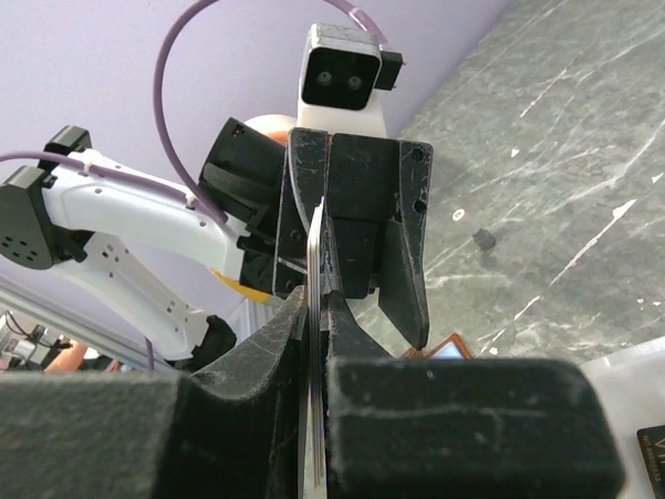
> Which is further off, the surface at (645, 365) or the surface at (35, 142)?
surface at (35, 142)
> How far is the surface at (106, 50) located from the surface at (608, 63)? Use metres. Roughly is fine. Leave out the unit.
0.71
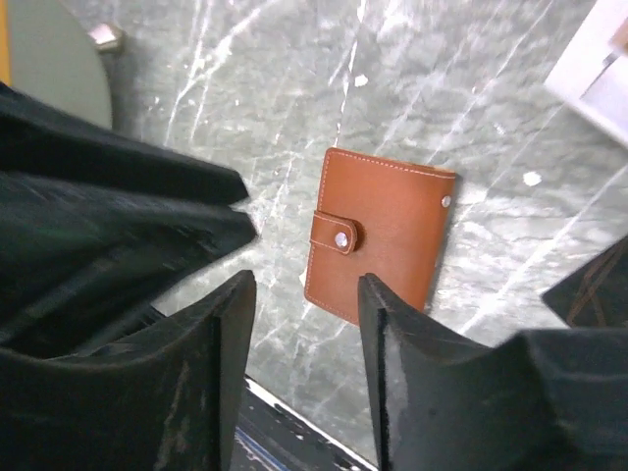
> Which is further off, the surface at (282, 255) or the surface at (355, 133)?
surface at (282, 255)
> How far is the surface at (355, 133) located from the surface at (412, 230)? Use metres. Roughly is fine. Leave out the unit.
0.07
